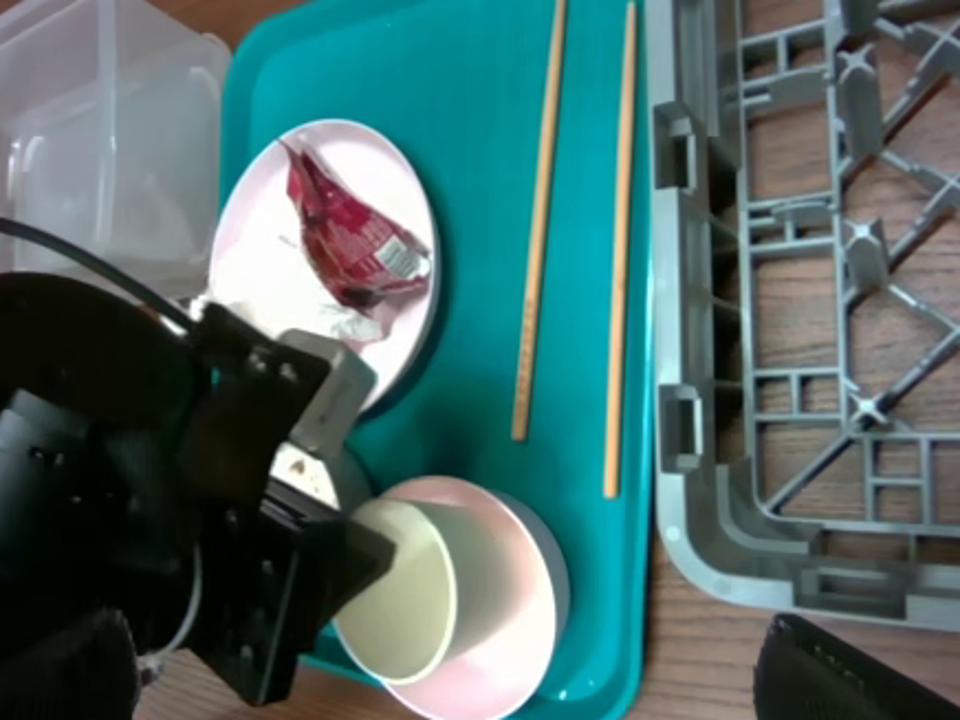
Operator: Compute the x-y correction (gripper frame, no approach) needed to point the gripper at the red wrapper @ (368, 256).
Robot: The sideways and vertical offset from the gripper's axis to the red wrapper @ (368, 256) is 1.8 inches to the left and 1.2 inches down.
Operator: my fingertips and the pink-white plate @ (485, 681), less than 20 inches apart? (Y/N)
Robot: Y
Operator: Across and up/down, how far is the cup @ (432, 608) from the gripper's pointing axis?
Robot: The in-plane displacement from the gripper axis to the cup @ (432, 608) amounts to 0.2 inches to the left and 5.3 inches down.
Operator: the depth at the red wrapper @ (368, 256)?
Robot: The camera is 16.4 inches from the red wrapper @ (368, 256).
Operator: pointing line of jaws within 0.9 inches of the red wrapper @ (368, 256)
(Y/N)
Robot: N
